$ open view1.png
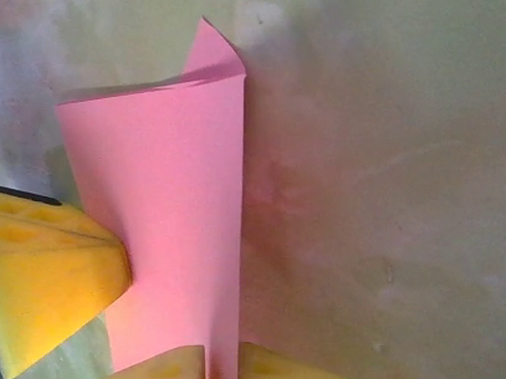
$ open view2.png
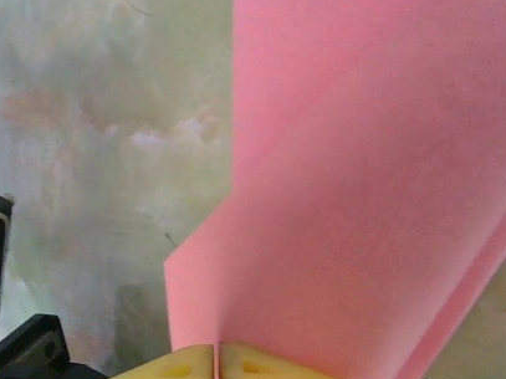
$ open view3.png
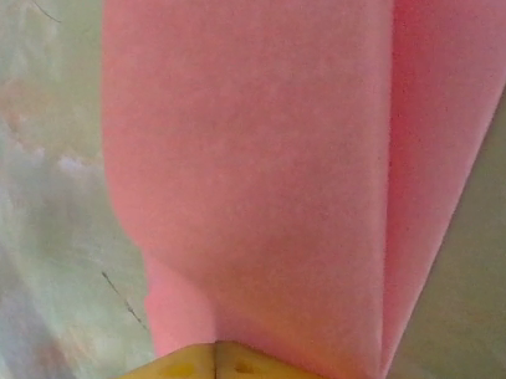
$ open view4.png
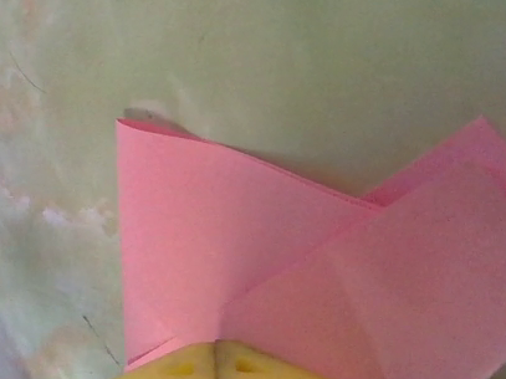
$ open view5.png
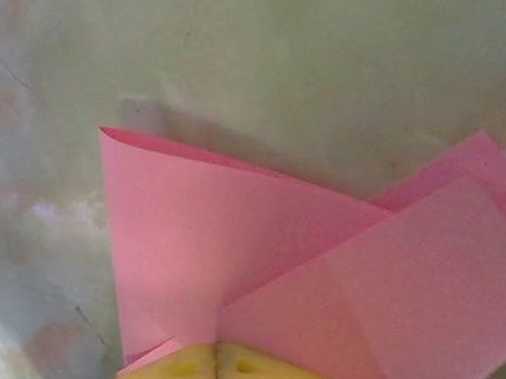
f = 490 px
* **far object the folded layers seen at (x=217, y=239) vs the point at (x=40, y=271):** The point at (x=40, y=271)
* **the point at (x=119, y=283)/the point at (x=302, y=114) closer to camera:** The point at (x=302, y=114)
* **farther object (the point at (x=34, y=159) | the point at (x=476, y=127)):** The point at (x=34, y=159)
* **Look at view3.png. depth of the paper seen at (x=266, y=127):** 7 cm
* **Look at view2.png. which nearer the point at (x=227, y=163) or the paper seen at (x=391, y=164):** The paper seen at (x=391, y=164)
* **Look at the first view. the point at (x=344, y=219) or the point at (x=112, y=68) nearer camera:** The point at (x=344, y=219)
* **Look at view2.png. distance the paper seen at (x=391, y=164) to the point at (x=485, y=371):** 4 cm
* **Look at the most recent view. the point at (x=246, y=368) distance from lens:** 8 cm
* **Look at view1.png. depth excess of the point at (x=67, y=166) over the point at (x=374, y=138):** 8 cm
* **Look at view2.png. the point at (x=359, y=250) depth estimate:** 10 cm
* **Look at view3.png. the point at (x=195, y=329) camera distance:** 10 cm
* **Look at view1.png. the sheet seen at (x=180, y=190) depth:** 11 cm
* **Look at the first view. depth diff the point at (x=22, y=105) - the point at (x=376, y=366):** 8 cm
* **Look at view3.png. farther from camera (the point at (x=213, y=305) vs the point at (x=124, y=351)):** The point at (x=124, y=351)
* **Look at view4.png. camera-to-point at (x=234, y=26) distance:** 7 cm
